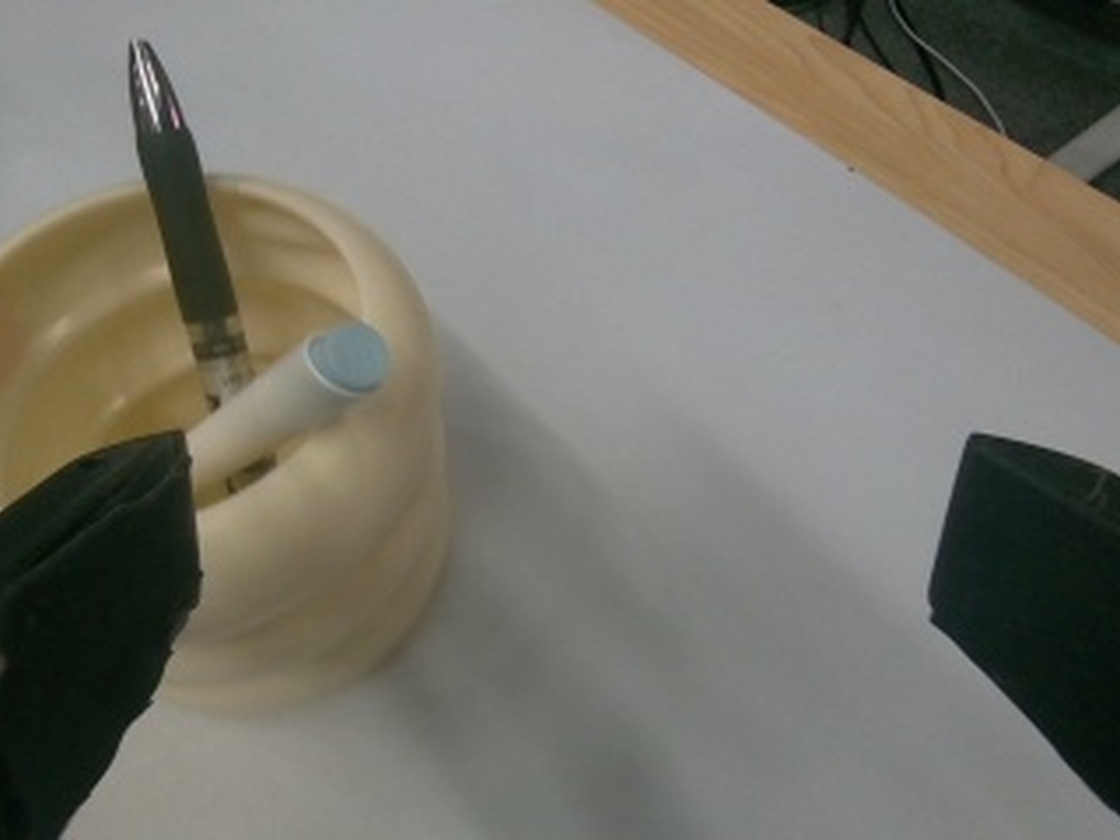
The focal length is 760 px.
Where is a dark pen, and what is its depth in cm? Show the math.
Position in the image: (180, 211)
Opposite edges: (157, 228), (211, 214)
Span in pixels = √((211 − 157)² + (228 − 214)²) = 56 px
Real span ≈ 1.1 cm
Distance from the camera = focal length × real span / span in pixels = 760 × 1.1 / 56 = 14.9 cm
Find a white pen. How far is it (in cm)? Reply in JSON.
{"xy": [285, 397], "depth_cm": 12.4}
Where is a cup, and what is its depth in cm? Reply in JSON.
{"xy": [323, 579], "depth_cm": 13.7}
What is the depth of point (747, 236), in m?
0.285
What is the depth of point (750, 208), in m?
0.293
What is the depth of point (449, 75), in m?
0.334
